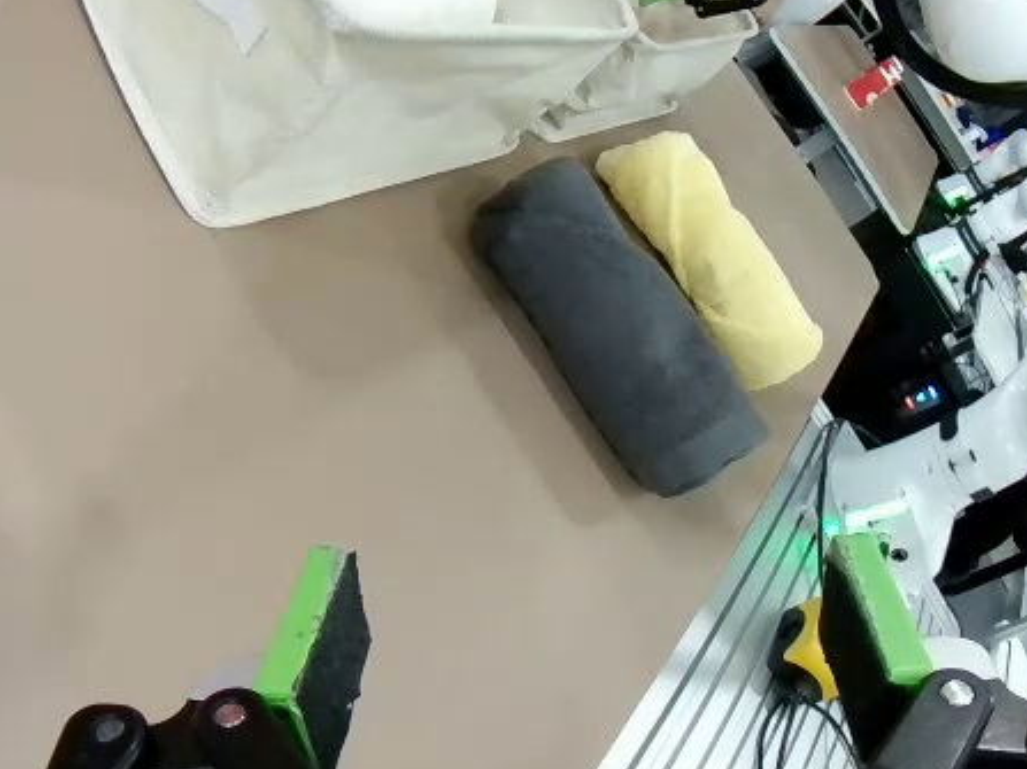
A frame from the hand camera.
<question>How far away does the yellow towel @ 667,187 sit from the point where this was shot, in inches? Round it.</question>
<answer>The z-distance from the camera to the yellow towel @ 667,187 is 24 in.</answer>
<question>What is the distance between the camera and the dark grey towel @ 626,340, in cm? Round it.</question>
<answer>The estimated depth of the dark grey towel @ 626,340 from the camera is 47 cm.</answer>
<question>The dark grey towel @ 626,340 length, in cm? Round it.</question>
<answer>The length of the dark grey towel @ 626,340 is about 20 cm.</answer>
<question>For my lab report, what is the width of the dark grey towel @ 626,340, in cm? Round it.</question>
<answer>The estimated width of the dark grey towel @ 626,340 is 8 cm.</answer>
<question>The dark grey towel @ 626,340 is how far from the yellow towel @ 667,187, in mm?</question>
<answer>In the real scene, the yellow towel @ 667,187 and the dark grey towel @ 626,340 are separated by 196 mm, point to point.</answer>
